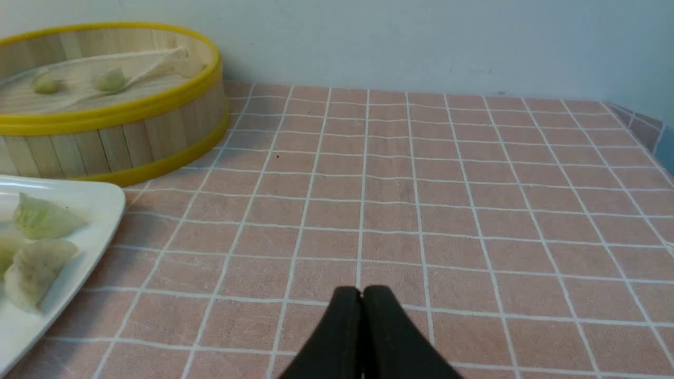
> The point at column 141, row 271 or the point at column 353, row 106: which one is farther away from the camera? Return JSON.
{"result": "point at column 353, row 106"}
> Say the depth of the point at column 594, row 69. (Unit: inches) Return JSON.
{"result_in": 22.6}
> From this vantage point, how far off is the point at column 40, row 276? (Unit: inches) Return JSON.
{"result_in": 11.7}
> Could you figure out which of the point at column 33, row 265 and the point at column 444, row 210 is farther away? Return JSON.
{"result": "point at column 444, row 210"}
